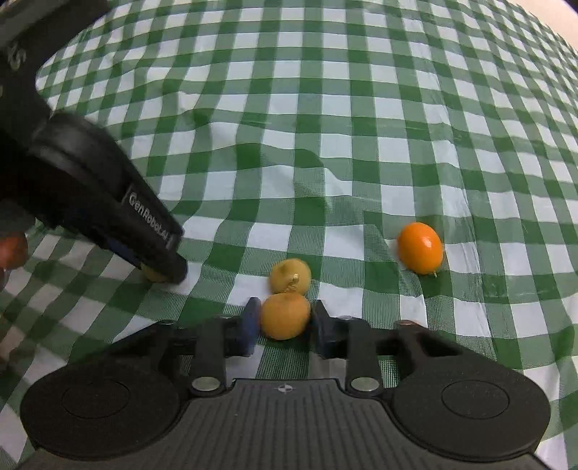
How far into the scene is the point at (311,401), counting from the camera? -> Around 0.052 m.
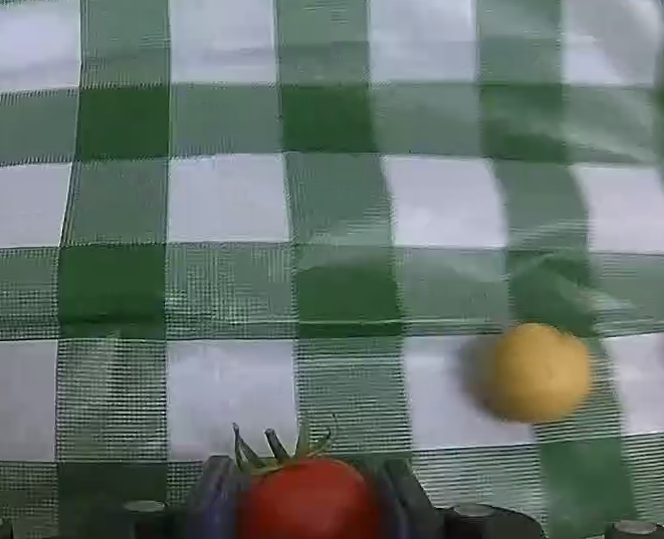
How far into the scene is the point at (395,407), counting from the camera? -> Around 0.189 m.
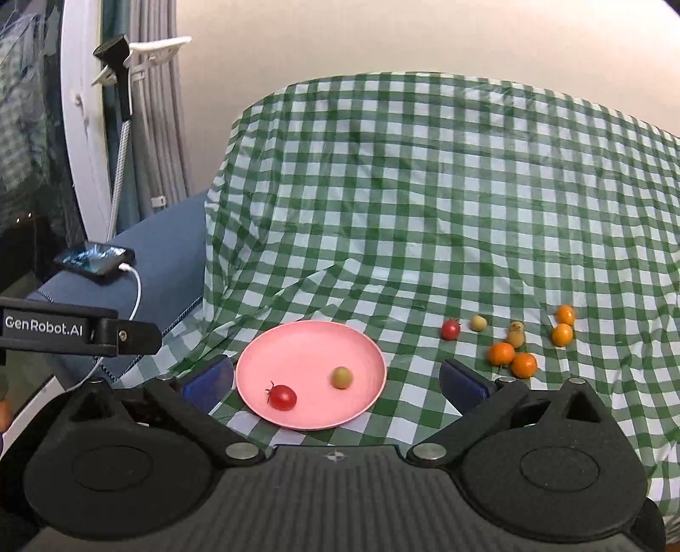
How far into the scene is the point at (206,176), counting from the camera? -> Around 1.093 m.
